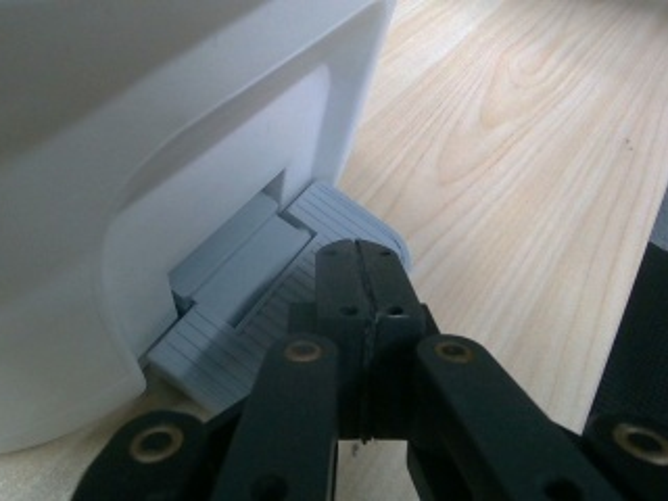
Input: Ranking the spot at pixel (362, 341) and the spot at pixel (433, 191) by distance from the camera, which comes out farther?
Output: Looking at the spot at pixel (362, 341) and the spot at pixel (433, 191), the one further back is the spot at pixel (433, 191).
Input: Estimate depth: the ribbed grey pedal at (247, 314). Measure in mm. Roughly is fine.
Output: The z-distance from the camera to the ribbed grey pedal at (247, 314) is 99 millimeters.
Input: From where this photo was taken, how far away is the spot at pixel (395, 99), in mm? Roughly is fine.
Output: The distance from the camera to the spot at pixel (395, 99) is 196 millimeters.
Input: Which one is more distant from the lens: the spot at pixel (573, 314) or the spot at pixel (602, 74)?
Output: As for the spot at pixel (573, 314) and the spot at pixel (602, 74), the farther away is the spot at pixel (602, 74).
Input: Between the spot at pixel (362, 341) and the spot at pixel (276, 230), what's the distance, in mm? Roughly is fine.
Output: The distance of the spot at pixel (362, 341) from the spot at pixel (276, 230) is about 46 millimeters.
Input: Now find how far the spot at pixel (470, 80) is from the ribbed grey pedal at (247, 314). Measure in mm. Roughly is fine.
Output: Measured point to point, the ribbed grey pedal at (247, 314) and the spot at pixel (470, 80) are 168 millimeters apart.
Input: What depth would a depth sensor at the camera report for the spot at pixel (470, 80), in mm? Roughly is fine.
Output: The camera is separated from the spot at pixel (470, 80) by 213 millimeters.
